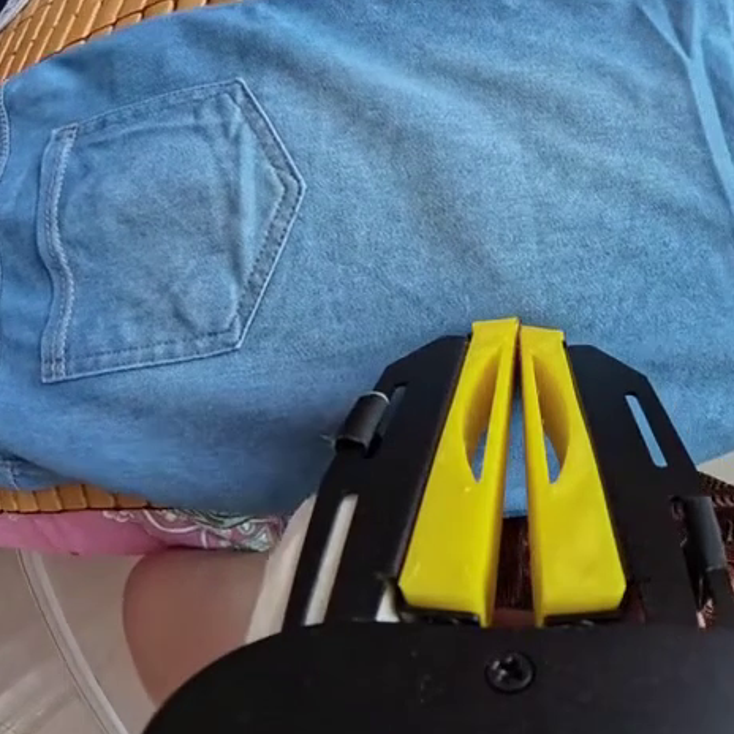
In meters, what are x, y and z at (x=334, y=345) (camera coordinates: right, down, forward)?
(-0.013, -0.008, 0.184)

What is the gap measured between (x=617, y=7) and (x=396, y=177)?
0.16 meters

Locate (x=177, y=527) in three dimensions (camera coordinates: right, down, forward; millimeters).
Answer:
(-113, 90, 249)

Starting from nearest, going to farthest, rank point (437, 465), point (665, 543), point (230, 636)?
point (665, 543)
point (437, 465)
point (230, 636)

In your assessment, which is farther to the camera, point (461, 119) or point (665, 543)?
point (461, 119)

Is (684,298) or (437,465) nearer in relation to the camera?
(437,465)

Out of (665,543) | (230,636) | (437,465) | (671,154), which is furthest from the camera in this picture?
(230,636)

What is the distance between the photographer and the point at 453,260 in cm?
17.6

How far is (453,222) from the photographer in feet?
0.57

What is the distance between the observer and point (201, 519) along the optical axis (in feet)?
0.78

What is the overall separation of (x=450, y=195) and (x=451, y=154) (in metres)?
0.02

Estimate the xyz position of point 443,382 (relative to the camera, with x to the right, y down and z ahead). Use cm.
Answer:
(1.7, 0.3, 10.0)

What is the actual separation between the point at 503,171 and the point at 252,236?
11.1cm

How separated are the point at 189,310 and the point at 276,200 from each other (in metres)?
0.06

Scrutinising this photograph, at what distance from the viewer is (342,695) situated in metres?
0.05

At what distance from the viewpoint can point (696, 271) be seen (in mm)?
159

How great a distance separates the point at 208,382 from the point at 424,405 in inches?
4.96

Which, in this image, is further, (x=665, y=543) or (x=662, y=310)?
(x=662, y=310)

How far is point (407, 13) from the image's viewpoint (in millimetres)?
178

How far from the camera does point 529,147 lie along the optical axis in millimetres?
171

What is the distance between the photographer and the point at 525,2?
0.551ft

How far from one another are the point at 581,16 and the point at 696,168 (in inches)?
4.04

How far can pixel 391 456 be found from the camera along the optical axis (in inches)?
3.40
